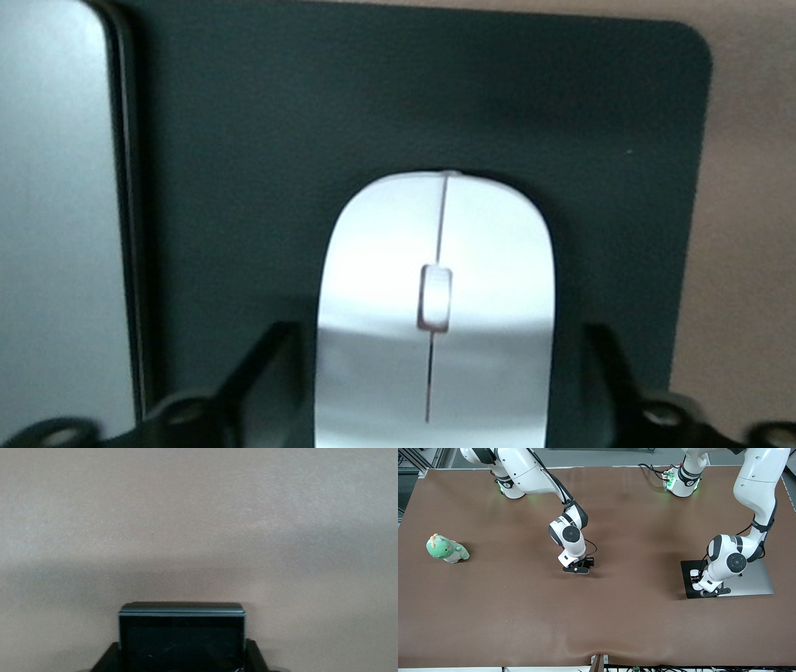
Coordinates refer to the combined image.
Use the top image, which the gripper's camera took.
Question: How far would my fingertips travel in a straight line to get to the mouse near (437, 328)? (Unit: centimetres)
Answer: 2.2cm from the fingertips.

